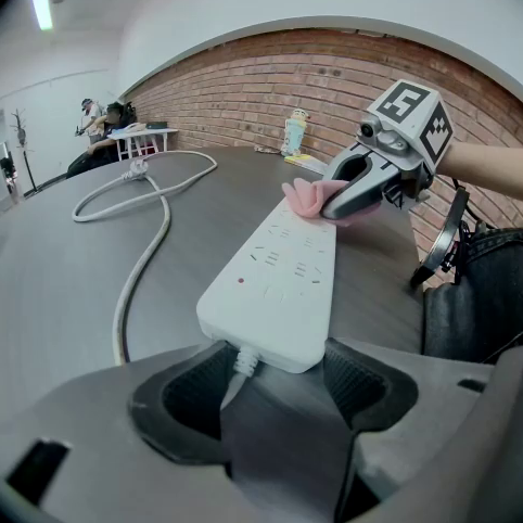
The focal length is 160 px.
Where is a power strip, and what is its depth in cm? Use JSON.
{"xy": [269, 301], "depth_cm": 10.9}
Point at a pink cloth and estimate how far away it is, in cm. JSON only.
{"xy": [308, 199], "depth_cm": 19.2}
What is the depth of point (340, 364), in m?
0.068
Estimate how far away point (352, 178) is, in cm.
20.6
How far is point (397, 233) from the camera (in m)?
0.327
